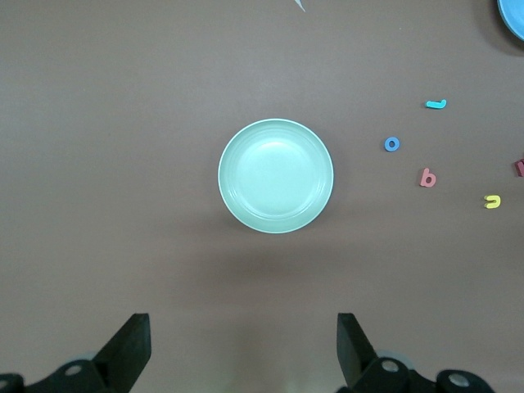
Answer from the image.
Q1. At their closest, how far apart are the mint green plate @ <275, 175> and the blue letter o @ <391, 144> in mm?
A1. 97 millimetres

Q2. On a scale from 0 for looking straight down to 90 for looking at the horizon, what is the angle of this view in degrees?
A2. 10 deg

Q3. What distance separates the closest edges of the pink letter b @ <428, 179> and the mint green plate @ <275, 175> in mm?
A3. 159 millimetres

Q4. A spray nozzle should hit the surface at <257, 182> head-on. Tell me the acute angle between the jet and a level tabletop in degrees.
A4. 89 deg

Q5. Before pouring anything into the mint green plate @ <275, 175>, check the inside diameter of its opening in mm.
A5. 185 millimetres

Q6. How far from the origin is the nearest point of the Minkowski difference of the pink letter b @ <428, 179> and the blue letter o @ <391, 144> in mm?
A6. 63 millimetres

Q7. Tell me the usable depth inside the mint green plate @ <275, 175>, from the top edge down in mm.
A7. 20 millimetres

